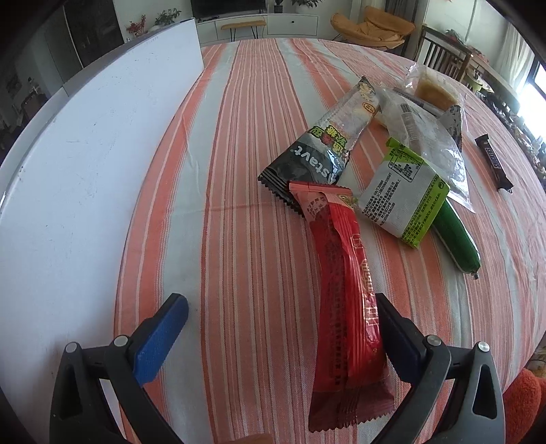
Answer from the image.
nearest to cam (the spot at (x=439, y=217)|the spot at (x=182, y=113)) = the spot at (x=439, y=217)
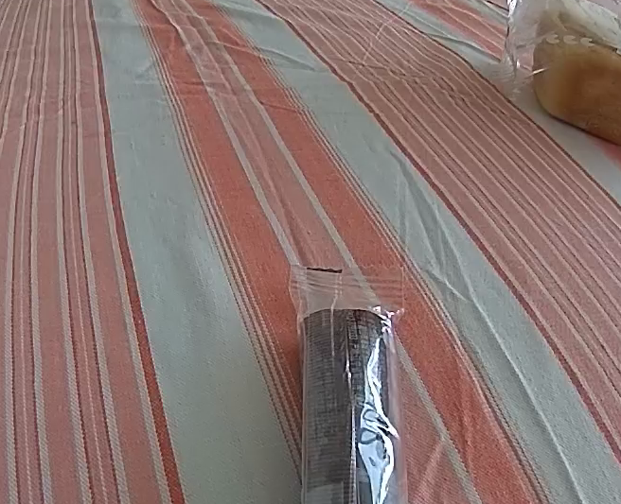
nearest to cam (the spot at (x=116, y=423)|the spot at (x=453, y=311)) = the spot at (x=116, y=423)
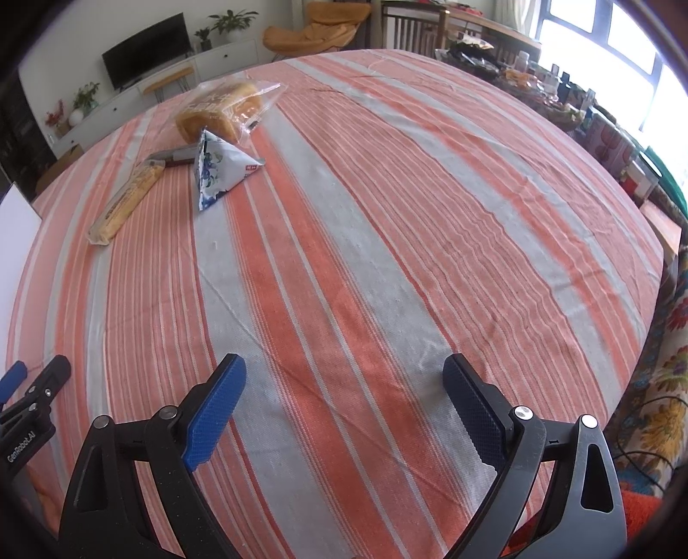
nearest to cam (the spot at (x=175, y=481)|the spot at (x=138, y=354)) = the spot at (x=175, y=481)
